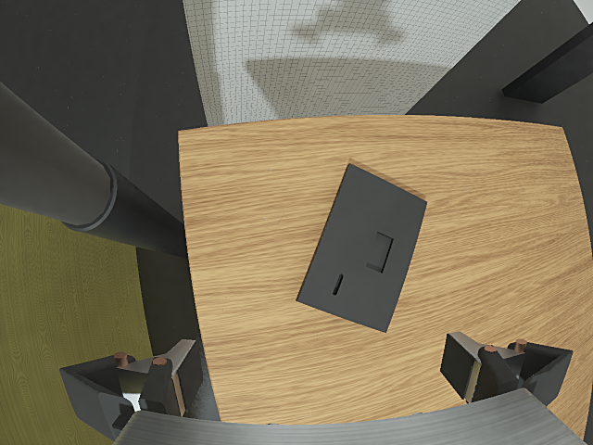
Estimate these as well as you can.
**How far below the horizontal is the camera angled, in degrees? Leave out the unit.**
77

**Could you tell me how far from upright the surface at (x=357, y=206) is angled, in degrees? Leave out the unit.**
90

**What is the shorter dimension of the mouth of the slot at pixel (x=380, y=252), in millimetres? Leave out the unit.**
23

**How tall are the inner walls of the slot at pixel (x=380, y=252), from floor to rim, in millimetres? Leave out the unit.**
5

